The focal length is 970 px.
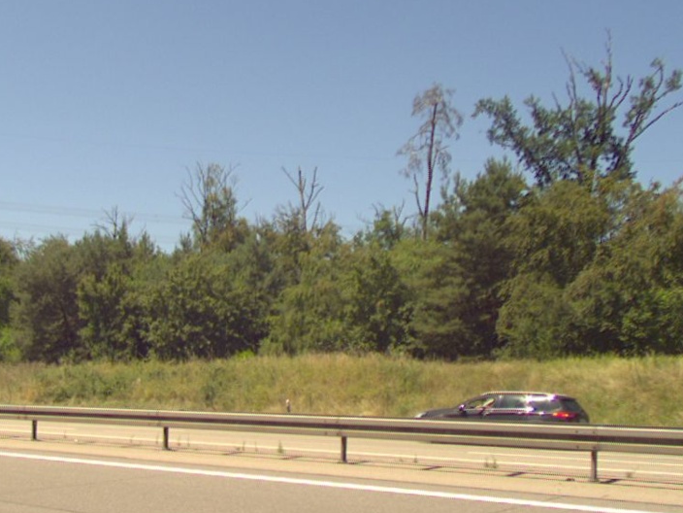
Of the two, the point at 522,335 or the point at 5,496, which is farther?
the point at 522,335

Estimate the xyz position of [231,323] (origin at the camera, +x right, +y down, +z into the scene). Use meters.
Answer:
(-7.88, 4.59, 68.84)

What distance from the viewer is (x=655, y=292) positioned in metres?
48.6

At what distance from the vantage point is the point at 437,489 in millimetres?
11907

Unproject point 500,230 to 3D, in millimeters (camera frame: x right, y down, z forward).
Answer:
(8628, -1273, 57335)

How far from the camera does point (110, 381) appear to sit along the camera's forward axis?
164ft

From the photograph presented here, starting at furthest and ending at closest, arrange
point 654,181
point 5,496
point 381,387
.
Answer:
1. point 654,181
2. point 381,387
3. point 5,496

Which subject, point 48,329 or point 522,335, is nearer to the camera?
point 522,335

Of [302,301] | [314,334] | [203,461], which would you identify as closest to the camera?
[203,461]

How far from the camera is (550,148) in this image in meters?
71.6

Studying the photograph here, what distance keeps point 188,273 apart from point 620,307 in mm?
29429

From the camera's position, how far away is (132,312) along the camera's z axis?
2688 inches

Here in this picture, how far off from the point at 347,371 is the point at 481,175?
1877 cm

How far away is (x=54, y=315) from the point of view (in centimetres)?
7608

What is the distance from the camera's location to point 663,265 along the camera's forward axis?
159 feet

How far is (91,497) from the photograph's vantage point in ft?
34.4

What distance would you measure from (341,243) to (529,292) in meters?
16.2

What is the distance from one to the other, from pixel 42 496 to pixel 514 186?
48604 millimetres

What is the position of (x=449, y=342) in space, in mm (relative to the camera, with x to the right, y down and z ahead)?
(6131, 4974, 58599)

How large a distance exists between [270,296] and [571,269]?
26.8 metres

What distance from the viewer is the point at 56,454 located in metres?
16.1

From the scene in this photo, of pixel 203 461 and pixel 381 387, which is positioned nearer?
pixel 203 461

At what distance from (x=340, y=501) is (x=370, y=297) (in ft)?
164
